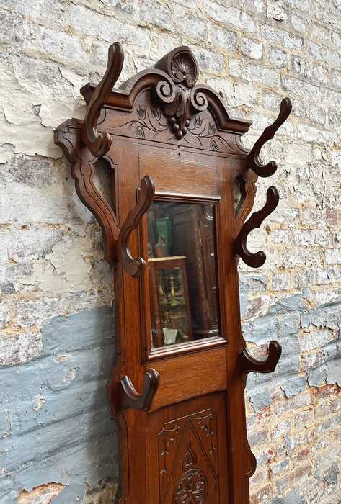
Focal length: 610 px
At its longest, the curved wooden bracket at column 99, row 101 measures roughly 26 centimeters.
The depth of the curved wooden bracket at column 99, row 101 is 142 centimeters.
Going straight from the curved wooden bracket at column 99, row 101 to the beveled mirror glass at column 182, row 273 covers 50 centimeters.
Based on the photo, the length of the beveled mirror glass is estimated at 38 centimeters.
